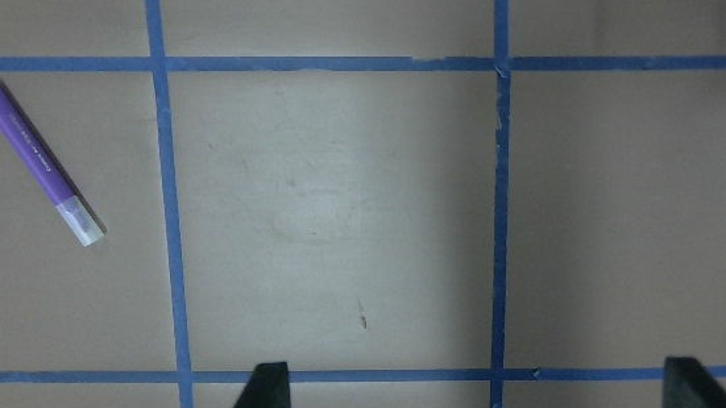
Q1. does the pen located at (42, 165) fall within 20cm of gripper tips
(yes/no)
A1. No.

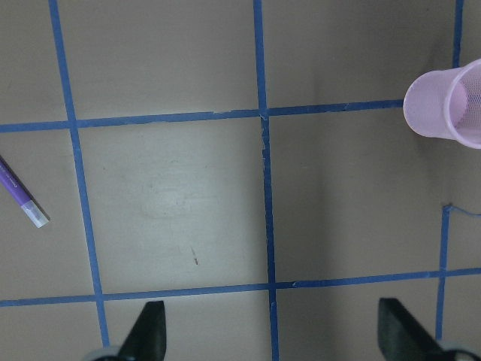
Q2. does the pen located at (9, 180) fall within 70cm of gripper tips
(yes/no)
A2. Yes.

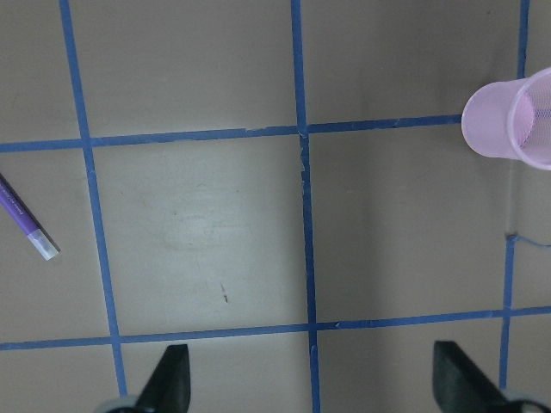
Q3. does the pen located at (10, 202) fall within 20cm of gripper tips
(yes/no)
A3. No.

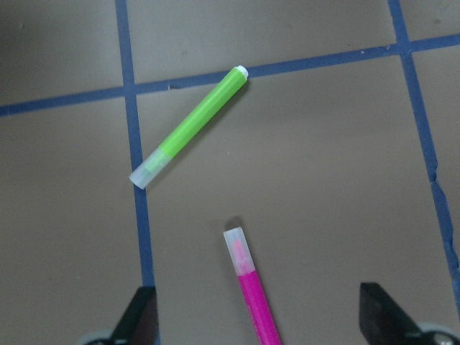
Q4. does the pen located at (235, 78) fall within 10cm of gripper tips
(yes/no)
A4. No.

